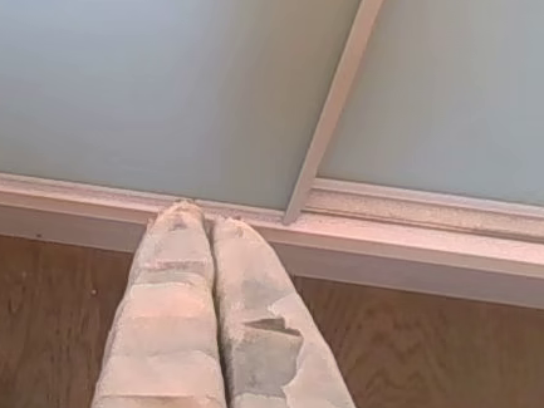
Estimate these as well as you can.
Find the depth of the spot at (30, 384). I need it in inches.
28.0
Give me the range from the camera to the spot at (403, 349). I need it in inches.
31.6
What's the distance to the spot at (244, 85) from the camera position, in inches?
24.4
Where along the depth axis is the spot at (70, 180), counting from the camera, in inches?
29.2
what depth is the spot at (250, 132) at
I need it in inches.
26.2
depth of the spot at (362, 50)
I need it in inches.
22.8
